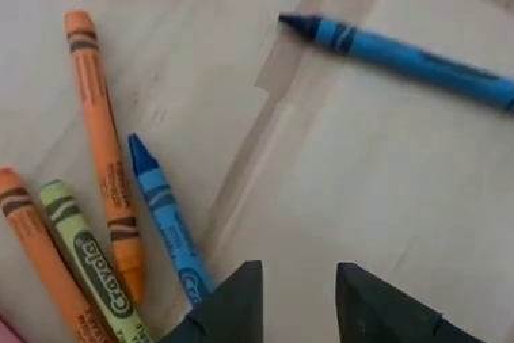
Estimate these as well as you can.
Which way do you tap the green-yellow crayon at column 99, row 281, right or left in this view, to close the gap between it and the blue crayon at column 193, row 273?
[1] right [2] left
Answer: [1]
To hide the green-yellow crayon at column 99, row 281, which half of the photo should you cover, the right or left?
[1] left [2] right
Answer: [1]
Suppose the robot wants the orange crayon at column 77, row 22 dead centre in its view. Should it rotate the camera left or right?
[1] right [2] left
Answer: [2]
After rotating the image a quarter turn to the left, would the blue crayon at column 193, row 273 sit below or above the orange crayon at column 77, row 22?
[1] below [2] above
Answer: [2]
